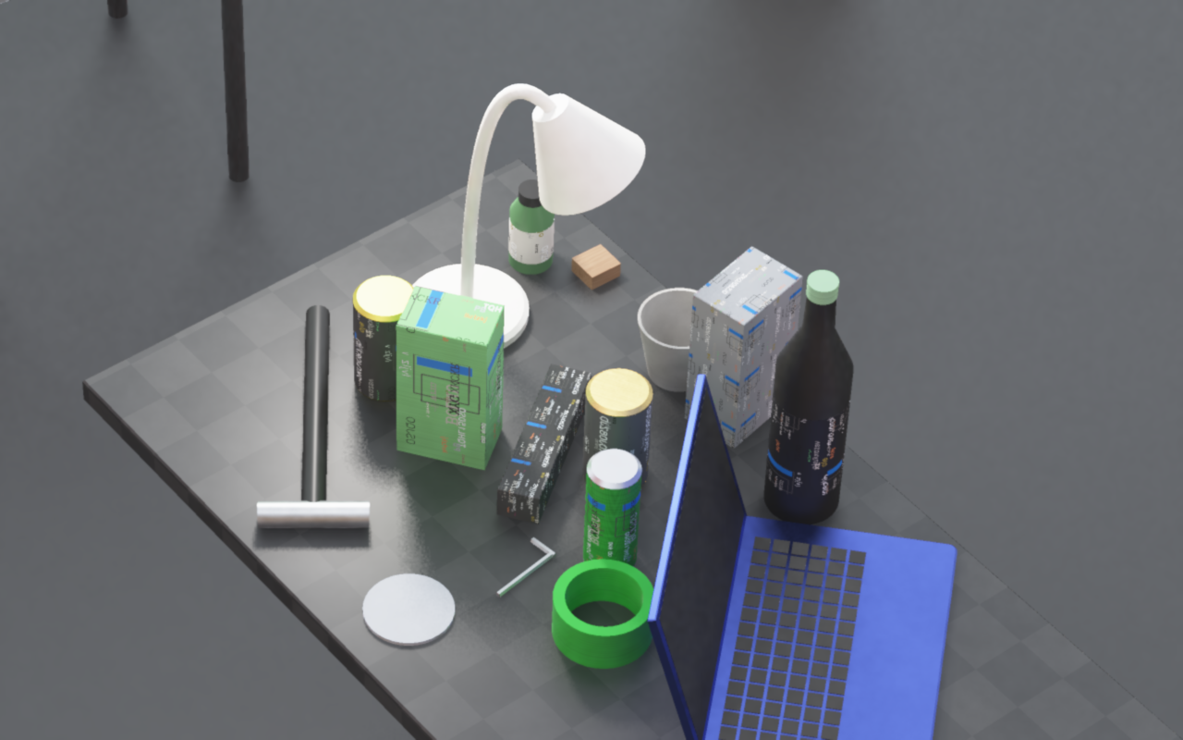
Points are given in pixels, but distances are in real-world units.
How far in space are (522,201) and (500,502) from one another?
36.9 cm

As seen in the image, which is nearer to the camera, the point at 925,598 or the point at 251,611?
the point at 925,598

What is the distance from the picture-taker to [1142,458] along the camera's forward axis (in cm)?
499.3

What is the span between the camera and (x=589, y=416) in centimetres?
393.1

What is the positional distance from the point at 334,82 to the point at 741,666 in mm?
1829

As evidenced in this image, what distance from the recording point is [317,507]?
3.932 meters

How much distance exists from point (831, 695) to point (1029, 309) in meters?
1.469

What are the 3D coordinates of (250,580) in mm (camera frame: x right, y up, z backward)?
(-411, -254, -4802)

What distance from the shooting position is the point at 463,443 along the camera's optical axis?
399.1cm

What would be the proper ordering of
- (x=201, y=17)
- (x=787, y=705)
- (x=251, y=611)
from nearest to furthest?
(x=787, y=705), (x=251, y=611), (x=201, y=17)

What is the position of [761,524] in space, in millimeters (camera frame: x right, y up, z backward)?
(168, -153, -3955)

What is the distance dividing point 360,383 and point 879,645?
61.3 cm

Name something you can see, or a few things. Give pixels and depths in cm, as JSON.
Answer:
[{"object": "laptop", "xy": [791, 614], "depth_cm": 387.0}, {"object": "bottle", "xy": [530, 231], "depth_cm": 417.0}]

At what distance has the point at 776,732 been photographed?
12.356 feet

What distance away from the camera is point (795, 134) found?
5403 mm

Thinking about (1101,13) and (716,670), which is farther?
(1101,13)

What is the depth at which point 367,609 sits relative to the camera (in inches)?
152.34

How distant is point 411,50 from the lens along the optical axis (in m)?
5.501
